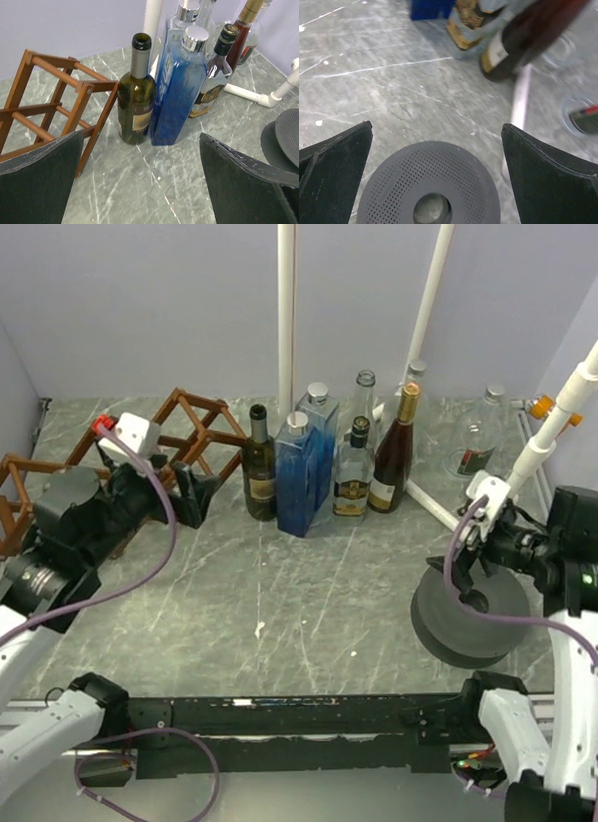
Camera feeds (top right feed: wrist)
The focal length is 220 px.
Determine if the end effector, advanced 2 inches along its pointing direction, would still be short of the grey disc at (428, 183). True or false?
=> False
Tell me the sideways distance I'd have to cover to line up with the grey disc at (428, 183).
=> 0.7 inches left
